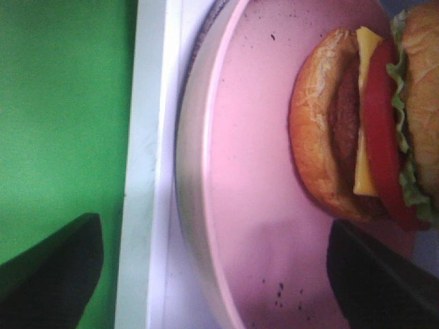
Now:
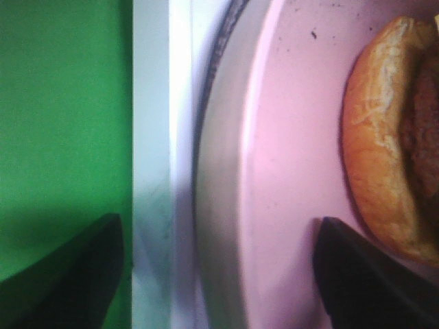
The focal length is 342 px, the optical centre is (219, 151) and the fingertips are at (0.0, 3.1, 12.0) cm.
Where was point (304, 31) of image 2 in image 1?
[265, 34]
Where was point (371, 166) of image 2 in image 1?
[306, 135]
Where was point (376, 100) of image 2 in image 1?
[313, 88]
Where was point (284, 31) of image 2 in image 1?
[249, 32]
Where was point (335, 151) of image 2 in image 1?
[284, 127]
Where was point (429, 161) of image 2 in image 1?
[343, 132]
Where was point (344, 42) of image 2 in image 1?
[298, 44]
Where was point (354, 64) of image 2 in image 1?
[304, 62]
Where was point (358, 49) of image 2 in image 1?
[309, 50]
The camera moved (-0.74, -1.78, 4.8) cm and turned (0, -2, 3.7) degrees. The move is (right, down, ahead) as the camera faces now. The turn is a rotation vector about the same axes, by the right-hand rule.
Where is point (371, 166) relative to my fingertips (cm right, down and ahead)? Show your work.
Match in image 1: (306, 135)
Lens distortion: small
Corrected for the turn = (306, 135) rotated by (0, 2, -3.7) degrees = (318, 129)
Shift in x = 318 − 371 = -53 px
Pixels from centre = 318 − 219 = 99 px
Depth = (focal length × move right − pixels from centre × move ahead) / shift = (342 × (-0.74) − 99 × 4.8) / (-53) = (-253.08 − 475.2) / (-53) = -728.28 / (-53) = 13.7 cm
Right of the camera = (x − centre x) × depth / focal length = (371 − 219) × 13.7 / 342 = 6.1 cm
Down from the camera = (y − centre y) × depth / focal length = (166 − 151) × 13.7 / 342 = 0.6 cm
Offset = (right, down, depth) − fingertips = (6.1, 0.6, 13.7) − (0.0, 3.1, 12.0) = (6.1, -2.5, 1.7) cm
Would closing now pinch that exact spot? no
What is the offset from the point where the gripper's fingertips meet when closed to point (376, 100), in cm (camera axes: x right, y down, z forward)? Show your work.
Match in image 1: (313, 88)
Lens distortion: small
Corrected for the turn = (313, 88) rotated by (0, 2, -3.7) degrees = (322, 81)
Shift in x = 322 − 376 = -54 px
Pixels from centre = 322 − 219 = 103 px
Depth = (focal length × move right − pixels from centre × move ahead) / shift = (342 × (-0.74) − 103 × 4.8) / (-54) = (-253.08 − 494.4) / (-54) = -747.48 / (-54) = 13.8 cm
Right of the camera = (x − centre x) × depth / focal length = (376 − 219) × 13.8 / 342 = 6.3 cm
Down from the camera = (y − centre y) × depth / focal length = (100 − 151) × 13.8 / 342 = -2.1 cm
Offset = (right, down, depth) − fingertips = (6.3, -2.1, 13.8) − (0.0, 3.1, 12.0) = (6.3, -5.2, 1.8) cm
Would closing now pinch that exact spot? no
